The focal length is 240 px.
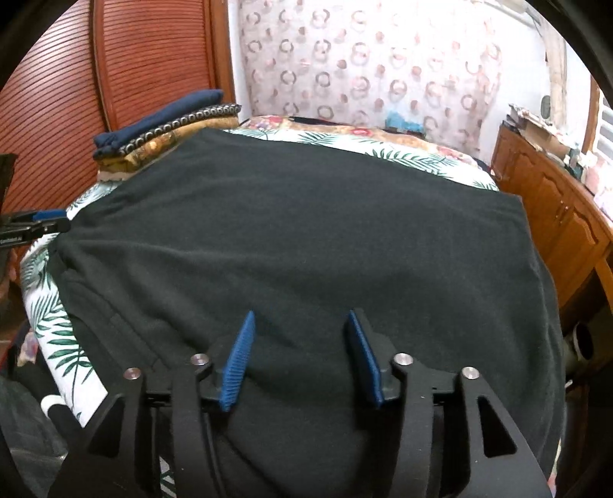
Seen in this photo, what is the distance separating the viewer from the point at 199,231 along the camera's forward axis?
0.180m

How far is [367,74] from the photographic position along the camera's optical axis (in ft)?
4.803

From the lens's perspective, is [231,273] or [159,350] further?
[231,273]

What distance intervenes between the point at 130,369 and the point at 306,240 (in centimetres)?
13.2

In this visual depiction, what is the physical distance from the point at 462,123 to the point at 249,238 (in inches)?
83.37

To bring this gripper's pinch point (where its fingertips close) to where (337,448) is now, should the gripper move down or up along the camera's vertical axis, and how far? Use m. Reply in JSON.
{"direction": "down", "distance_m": 0.047}

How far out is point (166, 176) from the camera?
0.834ft

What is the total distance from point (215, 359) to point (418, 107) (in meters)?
2.135

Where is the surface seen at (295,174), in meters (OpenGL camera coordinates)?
(-0.005, 0.083, -0.236)

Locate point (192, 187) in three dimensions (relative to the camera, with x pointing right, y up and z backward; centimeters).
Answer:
(-11.8, 7.3, -23.2)

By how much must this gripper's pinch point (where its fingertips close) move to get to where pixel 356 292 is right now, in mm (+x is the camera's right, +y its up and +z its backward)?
(31, 14, -1)

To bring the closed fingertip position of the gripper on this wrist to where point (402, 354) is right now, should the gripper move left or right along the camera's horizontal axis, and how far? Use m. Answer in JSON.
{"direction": "right", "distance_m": 0.037}

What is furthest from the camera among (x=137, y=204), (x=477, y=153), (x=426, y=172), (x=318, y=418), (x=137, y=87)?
(x=477, y=153)

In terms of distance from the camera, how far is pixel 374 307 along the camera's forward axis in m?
0.124

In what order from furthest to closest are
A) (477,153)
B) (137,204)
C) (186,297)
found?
(477,153) > (137,204) > (186,297)

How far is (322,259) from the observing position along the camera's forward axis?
0.149 metres

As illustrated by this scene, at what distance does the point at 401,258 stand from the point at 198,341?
132 mm

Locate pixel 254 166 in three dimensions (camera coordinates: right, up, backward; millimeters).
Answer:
(-52, 100, -254)

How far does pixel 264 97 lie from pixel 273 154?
6.997 ft

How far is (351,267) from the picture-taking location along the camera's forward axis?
0.469 ft

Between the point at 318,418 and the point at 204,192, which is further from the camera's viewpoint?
the point at 204,192

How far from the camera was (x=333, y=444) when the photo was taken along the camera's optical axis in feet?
0.250

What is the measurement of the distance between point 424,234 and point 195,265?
0.167 meters

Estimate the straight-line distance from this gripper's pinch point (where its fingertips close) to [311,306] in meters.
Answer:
0.010

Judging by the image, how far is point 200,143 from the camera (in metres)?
0.315

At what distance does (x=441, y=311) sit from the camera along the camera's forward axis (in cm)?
11.4

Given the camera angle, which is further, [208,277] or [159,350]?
[208,277]
